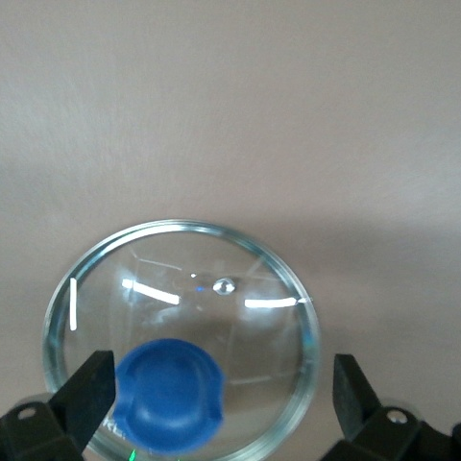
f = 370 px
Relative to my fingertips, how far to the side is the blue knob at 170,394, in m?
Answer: left: 0.029 m
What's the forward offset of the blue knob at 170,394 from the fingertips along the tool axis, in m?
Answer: ~0.024 m
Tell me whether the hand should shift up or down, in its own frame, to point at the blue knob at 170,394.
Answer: down
